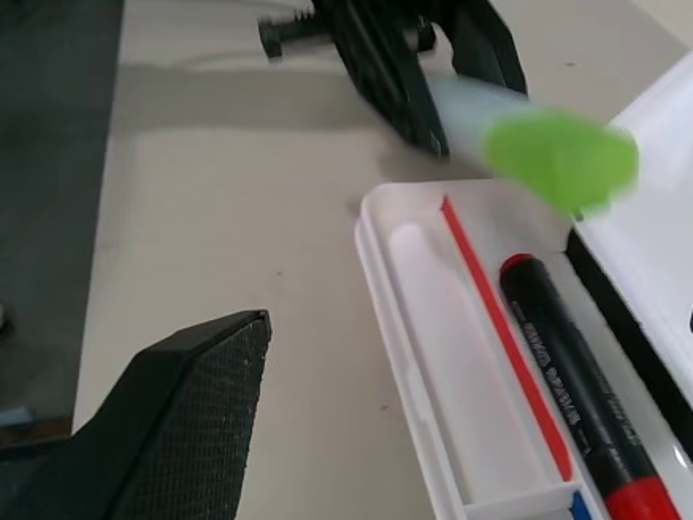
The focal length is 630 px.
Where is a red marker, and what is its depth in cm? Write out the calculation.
Pixel: (601, 430)
Edges: (579, 448), (628, 422)
Size in pixels = sqrt((628 - 579)^2 + (448 - 422)^2) = 55 px
True size ≈ 1.8 cm
Depth = focal length * true size / size in pixels = 630 * 1.8 / 55 = 20.6 cm
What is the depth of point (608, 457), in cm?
19.3
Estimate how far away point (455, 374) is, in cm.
21.9
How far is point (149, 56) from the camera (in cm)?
34.6
